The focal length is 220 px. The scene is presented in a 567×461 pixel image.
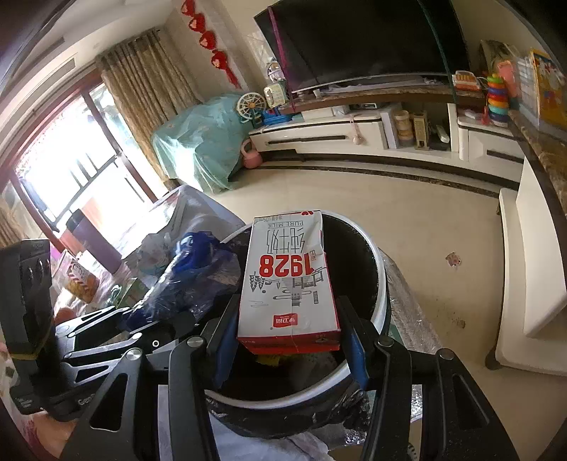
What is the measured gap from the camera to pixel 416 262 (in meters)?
0.61

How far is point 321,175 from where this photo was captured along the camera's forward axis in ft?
3.96

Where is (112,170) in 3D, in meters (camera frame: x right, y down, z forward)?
(-2.506, -1.057, 2.224)

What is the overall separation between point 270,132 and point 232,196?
0.53 m

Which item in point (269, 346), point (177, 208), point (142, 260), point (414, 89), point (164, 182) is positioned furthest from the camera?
point (164, 182)

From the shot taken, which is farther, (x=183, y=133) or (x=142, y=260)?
(x=183, y=133)

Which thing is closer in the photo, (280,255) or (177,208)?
(280,255)

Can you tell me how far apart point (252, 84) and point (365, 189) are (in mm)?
1389

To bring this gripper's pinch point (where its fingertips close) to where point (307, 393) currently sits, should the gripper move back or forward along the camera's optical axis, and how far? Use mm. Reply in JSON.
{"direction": "back", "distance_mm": 32}

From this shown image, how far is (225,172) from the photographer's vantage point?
154.2 centimetres

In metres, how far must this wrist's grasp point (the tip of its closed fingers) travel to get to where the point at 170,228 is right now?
0.31

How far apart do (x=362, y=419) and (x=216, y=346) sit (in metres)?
0.12

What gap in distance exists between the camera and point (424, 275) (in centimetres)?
56.5

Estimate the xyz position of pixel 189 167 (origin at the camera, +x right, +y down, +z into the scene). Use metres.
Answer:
(-0.798, -0.620, 1.561)

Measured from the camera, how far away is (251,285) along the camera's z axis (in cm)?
11.0

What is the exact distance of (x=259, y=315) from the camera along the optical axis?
9.9 cm

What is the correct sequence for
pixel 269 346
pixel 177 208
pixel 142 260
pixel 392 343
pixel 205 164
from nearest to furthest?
pixel 392 343 < pixel 269 346 < pixel 142 260 < pixel 177 208 < pixel 205 164

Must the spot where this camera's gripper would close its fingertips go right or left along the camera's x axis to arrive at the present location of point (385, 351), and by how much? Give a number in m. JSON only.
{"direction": "right", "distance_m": 0.035}

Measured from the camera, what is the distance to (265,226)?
0.444 ft

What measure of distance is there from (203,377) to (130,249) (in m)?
0.43

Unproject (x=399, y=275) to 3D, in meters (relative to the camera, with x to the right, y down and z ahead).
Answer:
(0.240, 0.065, 0.427)

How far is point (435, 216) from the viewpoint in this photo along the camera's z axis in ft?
2.23

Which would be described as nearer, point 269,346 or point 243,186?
point 269,346

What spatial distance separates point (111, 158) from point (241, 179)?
230.5cm

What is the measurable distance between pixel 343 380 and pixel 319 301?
5.3cm

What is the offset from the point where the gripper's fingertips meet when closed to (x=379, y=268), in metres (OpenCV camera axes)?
(0.059, -0.021, 0.005)

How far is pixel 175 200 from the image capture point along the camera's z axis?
1.399 ft
